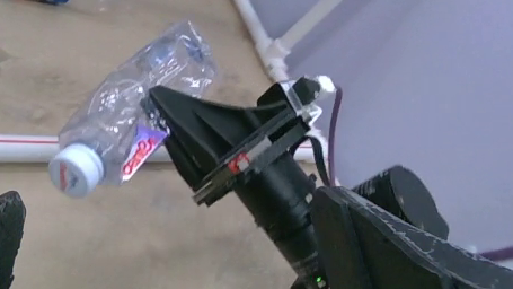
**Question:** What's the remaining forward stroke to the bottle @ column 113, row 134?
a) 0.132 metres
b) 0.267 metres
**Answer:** a)

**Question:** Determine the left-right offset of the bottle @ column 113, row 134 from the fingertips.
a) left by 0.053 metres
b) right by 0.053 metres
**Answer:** a)

